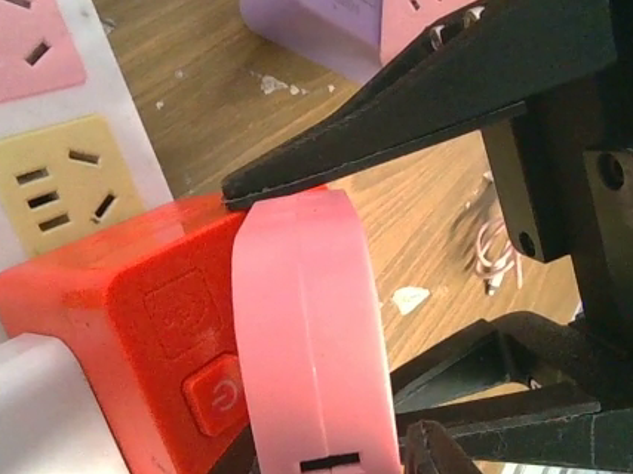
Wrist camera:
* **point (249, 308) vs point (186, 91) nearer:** Point (249, 308).
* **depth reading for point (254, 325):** 69mm.
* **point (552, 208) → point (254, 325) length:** 111mm.
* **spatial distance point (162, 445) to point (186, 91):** 146mm.
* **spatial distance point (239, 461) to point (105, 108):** 118mm.
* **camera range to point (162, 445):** 103mm.
